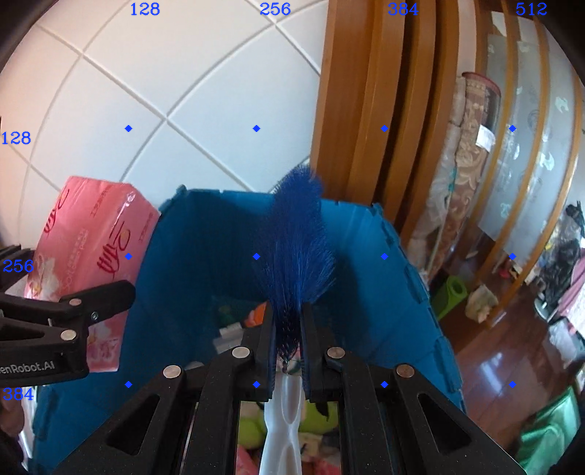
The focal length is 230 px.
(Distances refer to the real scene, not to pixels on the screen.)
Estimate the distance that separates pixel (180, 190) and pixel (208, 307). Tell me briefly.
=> That's roughly 0.285 m.
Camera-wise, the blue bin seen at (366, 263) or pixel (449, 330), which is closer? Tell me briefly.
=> The blue bin seen at (366, 263) is nearer.
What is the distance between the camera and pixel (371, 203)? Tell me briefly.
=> Depth: 0.674 m.
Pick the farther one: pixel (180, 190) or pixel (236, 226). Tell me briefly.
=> pixel (236, 226)
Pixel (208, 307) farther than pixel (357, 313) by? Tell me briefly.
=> About 0.120 m.
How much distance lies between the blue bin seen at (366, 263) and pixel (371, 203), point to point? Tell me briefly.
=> Somewhere around 0.358 m.
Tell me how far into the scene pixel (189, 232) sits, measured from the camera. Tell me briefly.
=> I'd say 0.406 m.
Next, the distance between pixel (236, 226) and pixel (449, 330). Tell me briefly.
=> Roughly 1.158 m.
